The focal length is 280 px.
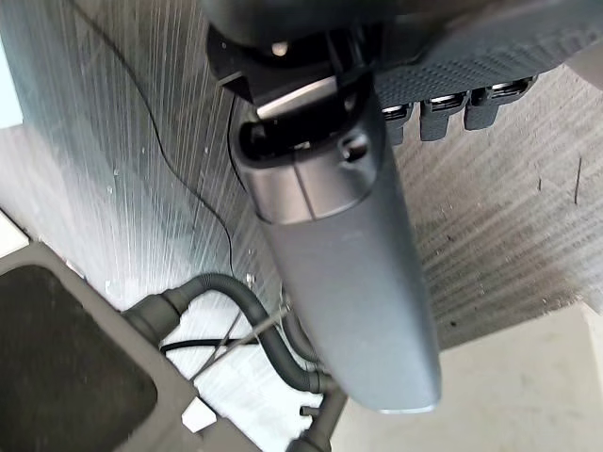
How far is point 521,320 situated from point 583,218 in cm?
25.6

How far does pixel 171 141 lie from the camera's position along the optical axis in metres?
0.867

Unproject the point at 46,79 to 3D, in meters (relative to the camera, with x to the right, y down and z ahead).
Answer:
(-0.871, -0.498, 0.930)

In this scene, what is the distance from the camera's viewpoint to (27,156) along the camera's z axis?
1155 millimetres

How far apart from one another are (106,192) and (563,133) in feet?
4.357

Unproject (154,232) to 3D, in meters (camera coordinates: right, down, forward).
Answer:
(-0.589, 0.011, 1.095)

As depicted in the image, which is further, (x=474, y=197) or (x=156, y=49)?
(x=156, y=49)

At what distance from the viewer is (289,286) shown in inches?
2.20

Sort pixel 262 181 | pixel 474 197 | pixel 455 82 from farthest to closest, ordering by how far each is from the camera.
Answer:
pixel 474 197, pixel 455 82, pixel 262 181

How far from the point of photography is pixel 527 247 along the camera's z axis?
0.542 metres

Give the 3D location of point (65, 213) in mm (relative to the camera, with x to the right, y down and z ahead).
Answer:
(-1060, -69, 1239)

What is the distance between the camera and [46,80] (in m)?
0.933

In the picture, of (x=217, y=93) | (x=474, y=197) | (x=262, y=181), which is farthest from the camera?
(x=217, y=93)

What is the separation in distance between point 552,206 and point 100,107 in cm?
121.3

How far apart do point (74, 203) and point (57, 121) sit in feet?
1.113

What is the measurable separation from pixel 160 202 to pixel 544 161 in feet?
3.473

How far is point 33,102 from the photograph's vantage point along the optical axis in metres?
1.003

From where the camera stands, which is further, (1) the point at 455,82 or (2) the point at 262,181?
(1) the point at 455,82

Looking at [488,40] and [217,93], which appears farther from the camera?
[217,93]

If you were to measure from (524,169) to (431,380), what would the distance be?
1.807 ft

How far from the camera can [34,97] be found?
99.1 centimetres

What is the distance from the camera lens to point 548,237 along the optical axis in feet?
1.703

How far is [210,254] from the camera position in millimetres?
1046
